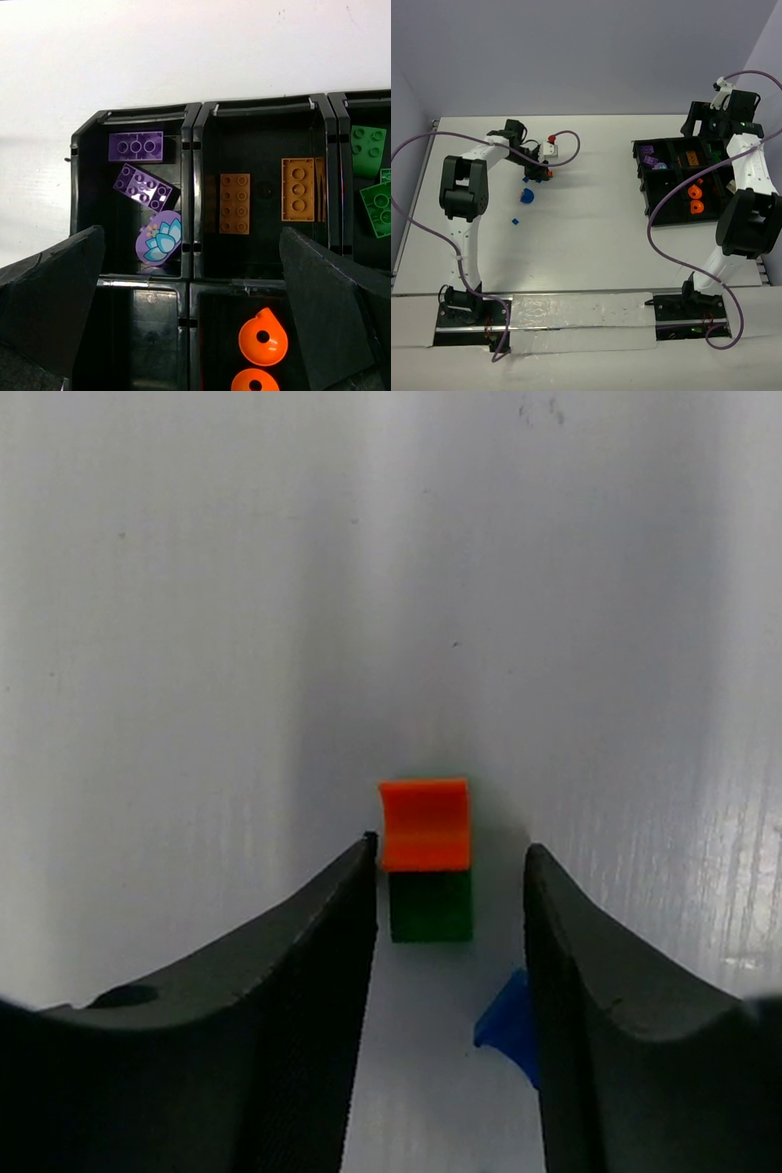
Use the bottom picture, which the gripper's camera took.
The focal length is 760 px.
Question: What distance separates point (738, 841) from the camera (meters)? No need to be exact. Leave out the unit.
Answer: 0.14

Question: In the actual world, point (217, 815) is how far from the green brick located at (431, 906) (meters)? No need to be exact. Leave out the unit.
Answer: 0.05

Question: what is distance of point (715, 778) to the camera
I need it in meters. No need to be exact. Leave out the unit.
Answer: 0.14

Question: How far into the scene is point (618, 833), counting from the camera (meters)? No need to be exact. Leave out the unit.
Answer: 0.15

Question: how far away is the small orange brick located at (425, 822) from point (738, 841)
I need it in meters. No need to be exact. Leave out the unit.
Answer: 0.06

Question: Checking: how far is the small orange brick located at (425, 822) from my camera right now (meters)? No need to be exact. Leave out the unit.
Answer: 0.14

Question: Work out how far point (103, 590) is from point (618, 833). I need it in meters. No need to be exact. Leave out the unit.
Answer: 0.11

